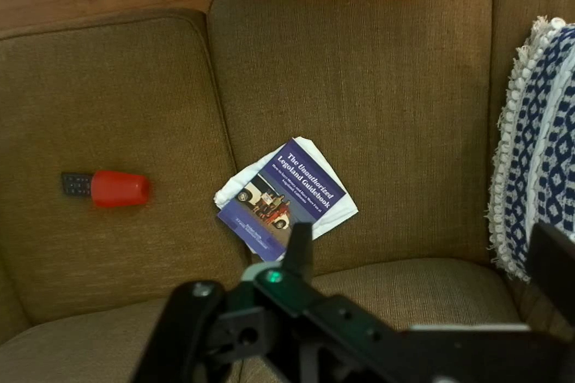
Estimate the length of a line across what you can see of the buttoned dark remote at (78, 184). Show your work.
Real span ≈ 6.4 cm
Edge pixels: (61, 183), (91, 186)
Apparent span = sqrt((91 - 61)^2 + (186 - 183)^2) = 30 px
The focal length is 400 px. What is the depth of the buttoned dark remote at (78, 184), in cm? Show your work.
Depth = focal length * real span / apparent span = 400 * 6.4 / 30 = 85.3 cm
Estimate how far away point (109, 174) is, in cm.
80.1
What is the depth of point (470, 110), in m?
0.788
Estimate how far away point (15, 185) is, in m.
0.846
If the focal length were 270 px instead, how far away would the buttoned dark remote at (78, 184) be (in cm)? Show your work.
Depth = focal length * real span / apparent span = 270 * 6.4 / 30 = 57.6 cm
